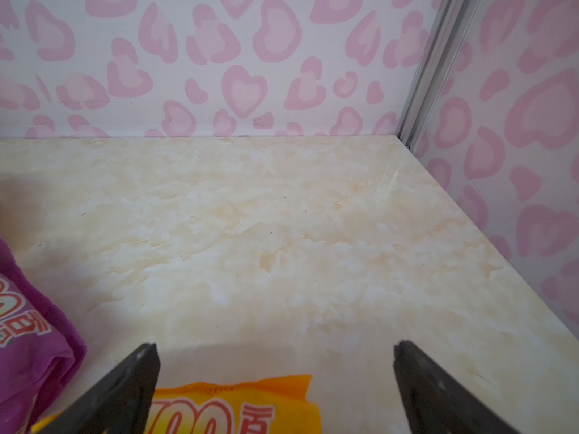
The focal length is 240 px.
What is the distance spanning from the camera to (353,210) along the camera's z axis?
11.54 inches

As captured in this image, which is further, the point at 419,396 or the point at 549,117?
the point at 549,117

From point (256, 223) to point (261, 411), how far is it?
0.170 meters

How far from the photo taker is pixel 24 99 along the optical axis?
0.353 meters

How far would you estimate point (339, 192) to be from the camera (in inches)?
12.41

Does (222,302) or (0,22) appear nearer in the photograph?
(222,302)

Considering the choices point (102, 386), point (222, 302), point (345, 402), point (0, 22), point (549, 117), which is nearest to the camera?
point (102, 386)

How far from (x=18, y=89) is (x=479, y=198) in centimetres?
69.2

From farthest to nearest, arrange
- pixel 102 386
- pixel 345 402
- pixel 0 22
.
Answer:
pixel 0 22 → pixel 345 402 → pixel 102 386

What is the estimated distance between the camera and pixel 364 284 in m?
0.223

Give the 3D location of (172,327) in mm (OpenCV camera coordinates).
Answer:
(-90, 80, 180)

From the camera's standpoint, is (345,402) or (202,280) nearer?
(345,402)

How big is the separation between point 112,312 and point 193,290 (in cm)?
6.3

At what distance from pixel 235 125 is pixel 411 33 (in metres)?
0.303

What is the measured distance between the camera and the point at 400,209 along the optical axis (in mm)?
300

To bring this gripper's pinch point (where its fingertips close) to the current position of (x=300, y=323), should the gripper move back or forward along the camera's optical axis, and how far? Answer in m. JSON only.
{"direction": "forward", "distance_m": 0.099}

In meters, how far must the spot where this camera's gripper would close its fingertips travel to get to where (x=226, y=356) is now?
0.096

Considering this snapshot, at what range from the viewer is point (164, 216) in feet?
0.860

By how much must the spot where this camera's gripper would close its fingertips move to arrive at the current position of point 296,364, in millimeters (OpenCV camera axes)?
(11, 47, 78)

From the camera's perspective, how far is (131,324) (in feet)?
0.588

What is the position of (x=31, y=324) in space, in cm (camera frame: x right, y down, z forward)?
(-14.4, 5.6, 12.6)

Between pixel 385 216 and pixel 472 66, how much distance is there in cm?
25.3

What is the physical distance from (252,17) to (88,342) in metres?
0.398

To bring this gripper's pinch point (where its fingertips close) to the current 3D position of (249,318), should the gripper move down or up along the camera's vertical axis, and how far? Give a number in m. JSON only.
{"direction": "down", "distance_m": 0.025}

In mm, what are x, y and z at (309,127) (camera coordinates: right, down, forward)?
(35, -154, 449)

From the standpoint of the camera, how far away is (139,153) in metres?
0.344

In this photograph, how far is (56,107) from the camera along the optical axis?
0.367 m
